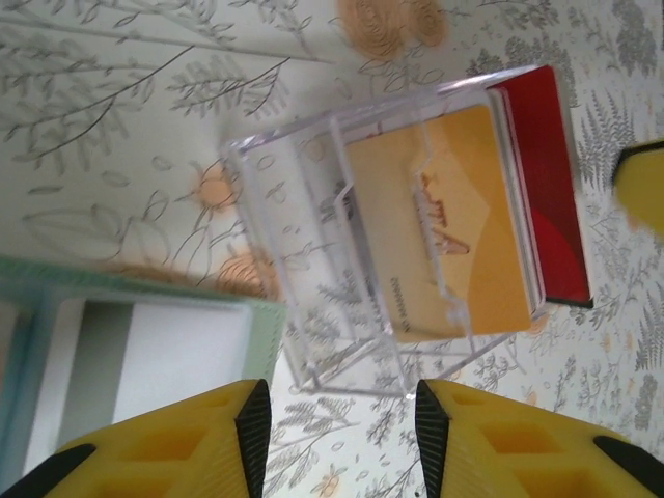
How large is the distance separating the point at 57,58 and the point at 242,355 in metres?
0.11

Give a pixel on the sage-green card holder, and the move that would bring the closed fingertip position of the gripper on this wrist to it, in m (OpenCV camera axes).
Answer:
(136, 358), offset (-0.061, -0.002, 0.026)

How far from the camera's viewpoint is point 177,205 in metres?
0.14

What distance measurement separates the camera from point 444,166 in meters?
0.14

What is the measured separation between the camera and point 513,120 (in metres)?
0.14

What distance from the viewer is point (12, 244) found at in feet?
0.37

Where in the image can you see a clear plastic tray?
[302, 260]

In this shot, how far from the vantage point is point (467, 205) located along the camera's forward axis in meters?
0.15

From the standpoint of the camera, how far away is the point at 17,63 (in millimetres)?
113

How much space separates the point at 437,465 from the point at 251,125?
0.13 meters

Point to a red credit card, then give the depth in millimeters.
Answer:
[547, 176], 142 millimeters

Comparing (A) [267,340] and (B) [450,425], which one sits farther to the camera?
(A) [267,340]

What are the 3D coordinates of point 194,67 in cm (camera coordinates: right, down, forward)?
(-5.0, -6.5, 14.3)

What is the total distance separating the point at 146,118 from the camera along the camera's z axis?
133mm

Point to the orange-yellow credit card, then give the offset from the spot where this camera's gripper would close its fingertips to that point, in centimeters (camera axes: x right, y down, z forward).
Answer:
(446, 222), offset (3.9, -4.4, 5.7)

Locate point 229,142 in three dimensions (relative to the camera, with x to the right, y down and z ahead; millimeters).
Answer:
(-40, -40, 151)

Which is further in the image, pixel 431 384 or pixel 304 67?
pixel 304 67

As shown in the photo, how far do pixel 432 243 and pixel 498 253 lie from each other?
2.4 cm

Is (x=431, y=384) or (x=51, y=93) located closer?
(x=431, y=384)

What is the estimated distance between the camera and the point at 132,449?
0.06 meters

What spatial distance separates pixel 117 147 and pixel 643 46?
1.754ft
